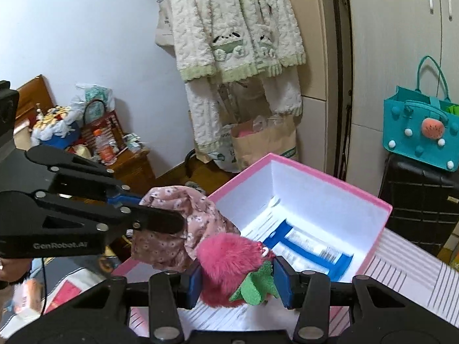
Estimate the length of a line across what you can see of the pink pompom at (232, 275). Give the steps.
True size ≈ 4.5 cm
Opposite edges: (228, 233), (236, 306)
Size in the image = √((236 − 228)² + (306 − 233)²) = 73 px
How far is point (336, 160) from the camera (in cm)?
116.9
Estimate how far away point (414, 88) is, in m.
0.65
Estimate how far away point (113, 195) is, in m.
0.17
